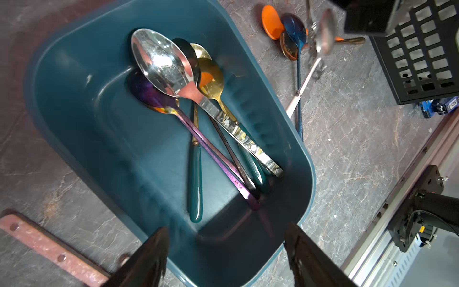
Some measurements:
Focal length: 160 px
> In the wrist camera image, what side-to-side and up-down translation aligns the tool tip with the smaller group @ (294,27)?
Right: 97 mm, then up: 122 mm
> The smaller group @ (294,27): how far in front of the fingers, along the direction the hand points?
217 mm
